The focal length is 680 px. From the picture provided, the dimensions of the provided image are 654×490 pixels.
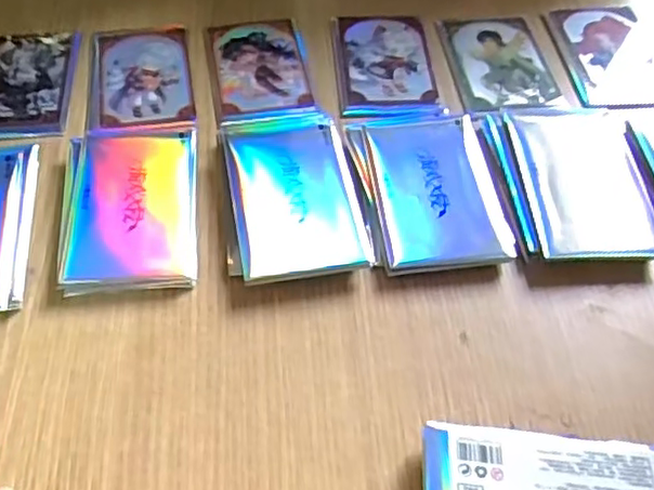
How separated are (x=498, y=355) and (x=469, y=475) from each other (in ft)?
0.21

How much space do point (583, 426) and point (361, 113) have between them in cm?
20.3

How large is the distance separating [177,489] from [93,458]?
3.6cm

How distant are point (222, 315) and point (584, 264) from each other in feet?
0.57

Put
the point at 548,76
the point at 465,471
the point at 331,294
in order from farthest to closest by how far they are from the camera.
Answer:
the point at 548,76
the point at 331,294
the point at 465,471

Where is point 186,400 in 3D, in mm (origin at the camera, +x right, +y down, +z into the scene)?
(-58, 65, 280)

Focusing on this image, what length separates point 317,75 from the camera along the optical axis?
16.16 inches

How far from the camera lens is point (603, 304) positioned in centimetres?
32.0

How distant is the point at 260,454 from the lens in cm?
26.8

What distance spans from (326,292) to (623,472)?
5.51 inches

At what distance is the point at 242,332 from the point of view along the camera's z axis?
302 mm

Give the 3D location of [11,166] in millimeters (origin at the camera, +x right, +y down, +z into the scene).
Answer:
(-162, -41, 344)

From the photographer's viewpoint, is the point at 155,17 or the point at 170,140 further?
the point at 155,17

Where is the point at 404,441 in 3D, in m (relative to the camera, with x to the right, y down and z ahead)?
(0.031, 0.079, 0.273)

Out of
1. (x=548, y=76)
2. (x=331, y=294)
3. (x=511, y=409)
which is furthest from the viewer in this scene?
(x=548, y=76)

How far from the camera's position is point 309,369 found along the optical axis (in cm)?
29.2

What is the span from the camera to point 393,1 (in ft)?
1.53

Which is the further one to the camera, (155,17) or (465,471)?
(155,17)

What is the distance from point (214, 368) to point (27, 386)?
0.08 meters

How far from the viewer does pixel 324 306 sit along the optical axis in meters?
0.31

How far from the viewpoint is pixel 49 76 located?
402mm

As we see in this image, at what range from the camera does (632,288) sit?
326mm

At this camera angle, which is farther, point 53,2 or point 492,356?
point 53,2
